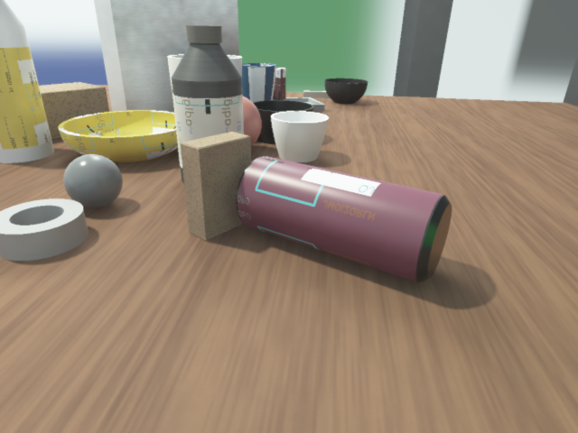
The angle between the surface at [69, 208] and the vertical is 89°.
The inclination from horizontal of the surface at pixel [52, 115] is 90°.
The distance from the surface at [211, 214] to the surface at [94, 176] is 102 millimetres.
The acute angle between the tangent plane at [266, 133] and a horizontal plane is 82°.
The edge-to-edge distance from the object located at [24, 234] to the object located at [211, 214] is 70 millimetres.
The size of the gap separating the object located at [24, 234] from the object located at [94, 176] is 11 millimetres.
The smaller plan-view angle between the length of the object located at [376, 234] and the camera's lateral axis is 33°.
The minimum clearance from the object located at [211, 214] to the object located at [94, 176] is 74 millimetres.
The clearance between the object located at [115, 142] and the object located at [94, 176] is 66 millimetres.
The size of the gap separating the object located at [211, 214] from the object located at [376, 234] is 4 millimetres.
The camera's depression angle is 25°.
